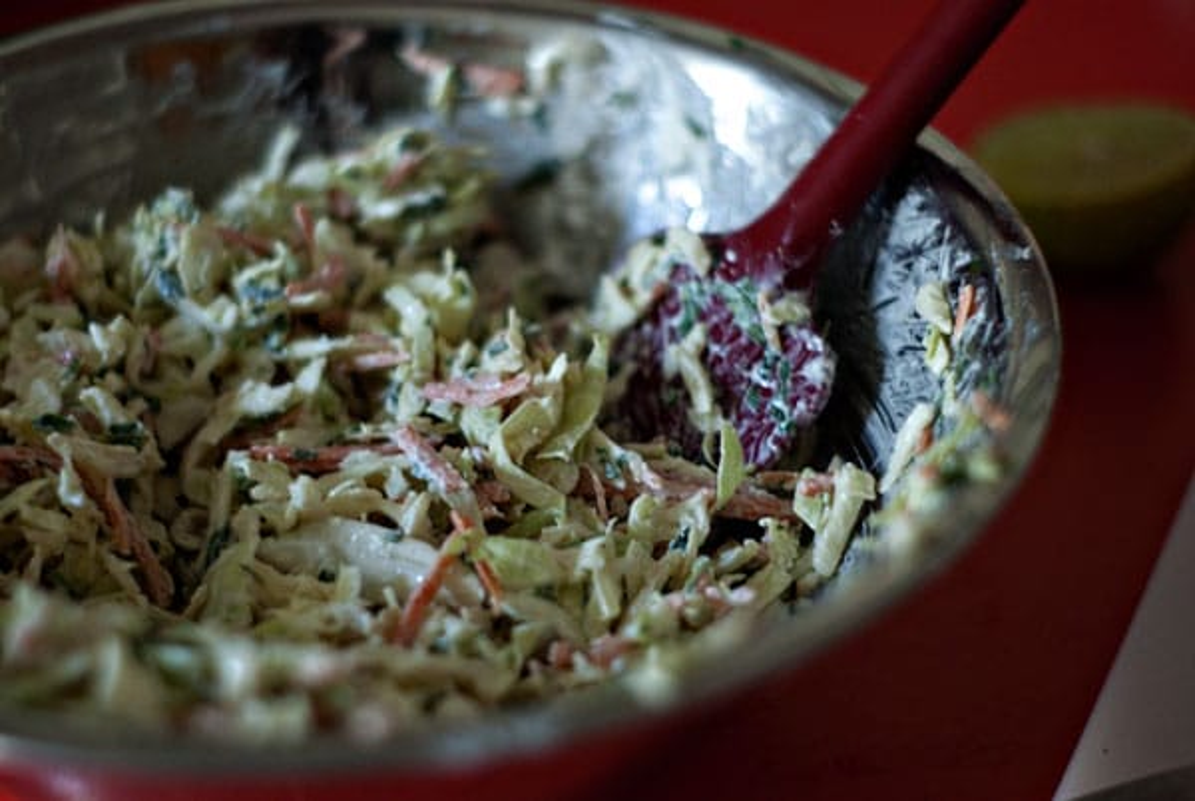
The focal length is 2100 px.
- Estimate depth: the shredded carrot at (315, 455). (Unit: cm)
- Maybe 48.5 centimetres.
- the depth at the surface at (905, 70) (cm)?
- Somewhere near 48.5 centimetres.
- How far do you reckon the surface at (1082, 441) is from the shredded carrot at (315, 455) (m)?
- They're about 0.202 metres apart.
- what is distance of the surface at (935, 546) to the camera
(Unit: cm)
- About 38.0 centimetres from the camera.
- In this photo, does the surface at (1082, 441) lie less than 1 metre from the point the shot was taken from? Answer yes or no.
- Yes
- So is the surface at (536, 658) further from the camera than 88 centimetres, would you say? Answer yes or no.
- No
